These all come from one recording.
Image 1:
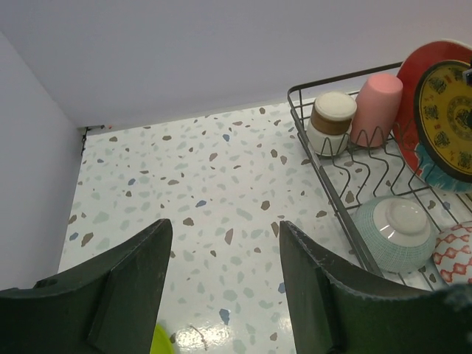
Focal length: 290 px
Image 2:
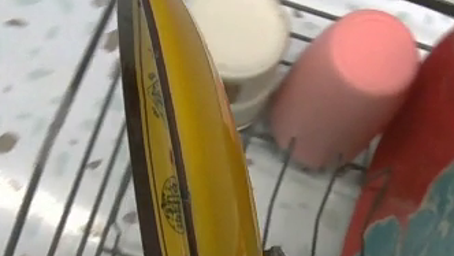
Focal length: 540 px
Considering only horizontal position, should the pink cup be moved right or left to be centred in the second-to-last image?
left
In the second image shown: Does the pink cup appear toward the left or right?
right
